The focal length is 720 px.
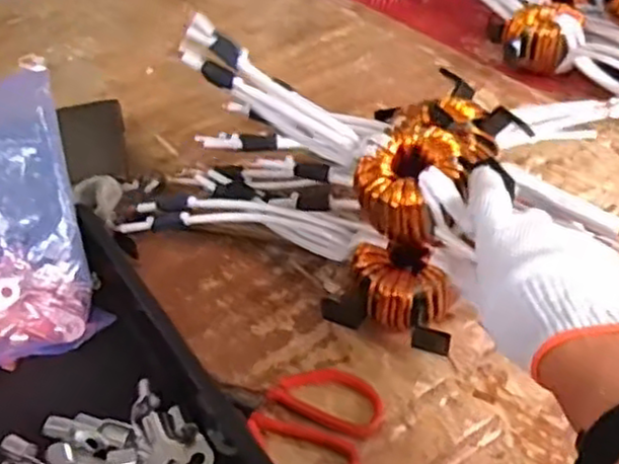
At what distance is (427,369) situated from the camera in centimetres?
55.1

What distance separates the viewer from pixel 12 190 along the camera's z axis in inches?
22.24

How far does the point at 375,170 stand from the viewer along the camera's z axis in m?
0.531

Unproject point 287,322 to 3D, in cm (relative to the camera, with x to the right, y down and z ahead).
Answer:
(-1.9, 7.5, 59.4)

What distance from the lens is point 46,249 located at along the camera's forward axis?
21.81 inches

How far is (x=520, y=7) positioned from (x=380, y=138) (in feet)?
1.586

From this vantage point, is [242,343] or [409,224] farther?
[242,343]

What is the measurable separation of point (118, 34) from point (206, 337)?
1.971 ft

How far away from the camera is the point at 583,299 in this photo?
398 mm

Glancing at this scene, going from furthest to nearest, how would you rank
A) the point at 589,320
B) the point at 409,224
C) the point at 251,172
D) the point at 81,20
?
the point at 81,20, the point at 251,172, the point at 409,224, the point at 589,320

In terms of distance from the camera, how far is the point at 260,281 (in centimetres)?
62.9

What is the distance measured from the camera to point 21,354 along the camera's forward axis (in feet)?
1.841

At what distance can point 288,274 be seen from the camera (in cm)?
64.2

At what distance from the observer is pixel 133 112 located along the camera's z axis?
86.9cm

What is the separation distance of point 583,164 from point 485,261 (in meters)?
0.333

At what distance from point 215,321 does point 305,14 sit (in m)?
0.595

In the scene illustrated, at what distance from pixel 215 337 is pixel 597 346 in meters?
0.312

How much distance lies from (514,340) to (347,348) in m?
0.179

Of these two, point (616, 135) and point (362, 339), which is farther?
point (616, 135)

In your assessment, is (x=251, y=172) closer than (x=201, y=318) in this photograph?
No

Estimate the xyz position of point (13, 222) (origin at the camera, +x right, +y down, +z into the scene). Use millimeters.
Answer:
(-234, -8, 563)

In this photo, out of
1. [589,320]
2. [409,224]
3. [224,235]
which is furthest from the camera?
[224,235]

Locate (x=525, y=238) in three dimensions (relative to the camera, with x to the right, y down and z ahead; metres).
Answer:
(0.132, 0.004, 0.442)
